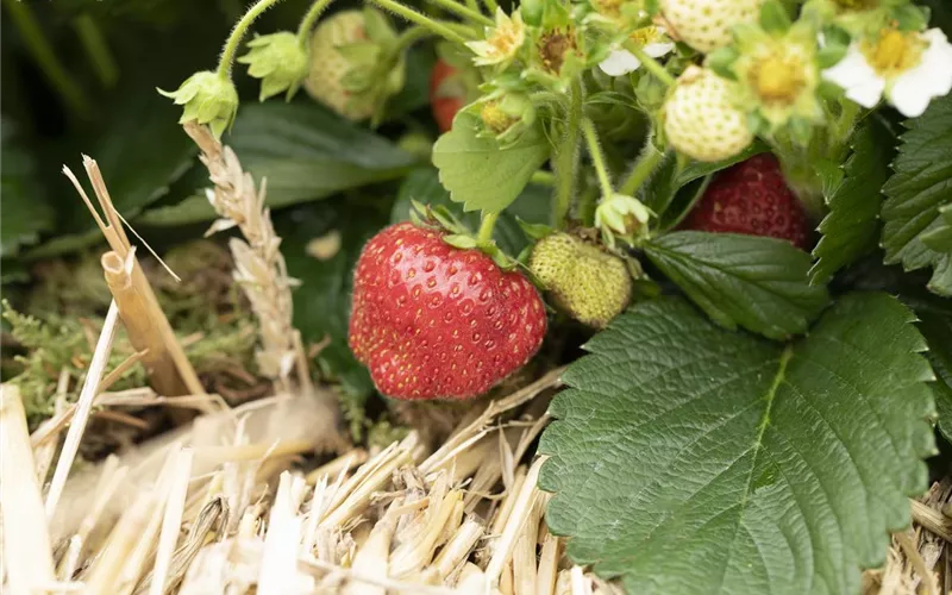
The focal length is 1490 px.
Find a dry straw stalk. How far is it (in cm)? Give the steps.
Location: (254, 258)
Edges: (196, 123), (304, 389)
Size in pixels = √((304 − 196)² + (389 − 123)²) = 287 px
True size ≈ 5.9 cm
Distance = focal length × true size / size in pixels = 1490 × 5.9 / 287 = 30.6 cm
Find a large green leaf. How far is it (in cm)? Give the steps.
Location: (296, 157)
Edges: (139, 219), (411, 155)
Size in pixels = √((411 − 139)² + (219 − 155)²) = 279 px
True size ≈ 6.8 cm
Distance = focal length × true size / size in pixels = 1490 × 6.8 / 279 = 36.3 cm
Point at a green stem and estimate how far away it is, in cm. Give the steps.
Location: (568, 156)
Edges: (559, 226), (577, 79)
Size in pixels = √((577 − 559)² + (226 − 79)²) = 148 px
True size ≈ 2.9 cm
Distance = focal length × true size / size in pixels = 1490 × 2.9 / 148 = 29.2 cm
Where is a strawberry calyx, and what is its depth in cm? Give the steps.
Location: (458, 232)
Edges: (411, 205), (518, 265)
Size in pixels = √((518 − 411)² + (265 − 205)²) = 123 px
True size ≈ 2.4 cm
Distance = focal length × true size / size in pixels = 1490 × 2.4 / 123 = 29.1 cm
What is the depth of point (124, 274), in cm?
28.6
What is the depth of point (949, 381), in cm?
28.5
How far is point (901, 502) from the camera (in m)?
0.254
